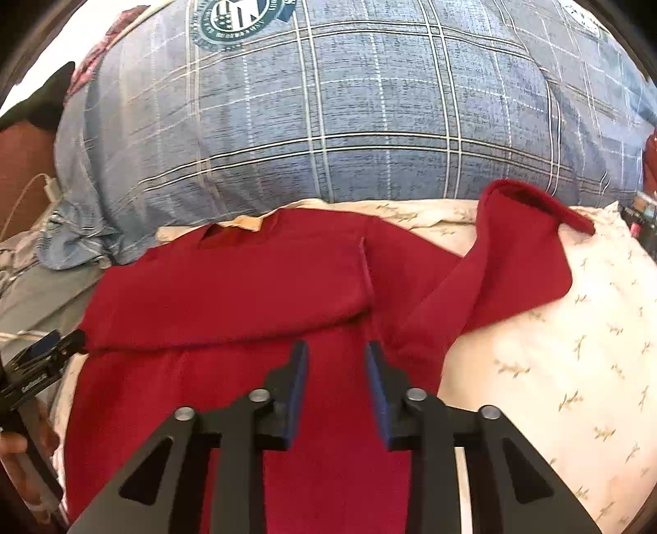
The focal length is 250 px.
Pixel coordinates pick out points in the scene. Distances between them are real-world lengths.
Measured point to point, the spot at <348, 135> and the spot at <294, 412> are 0.272m apart.
From the viewpoint of this photo, the spot at <348, 135> is 0.250m away.
The spot at <387, 484> lies at roughly 0.097m from the camera.
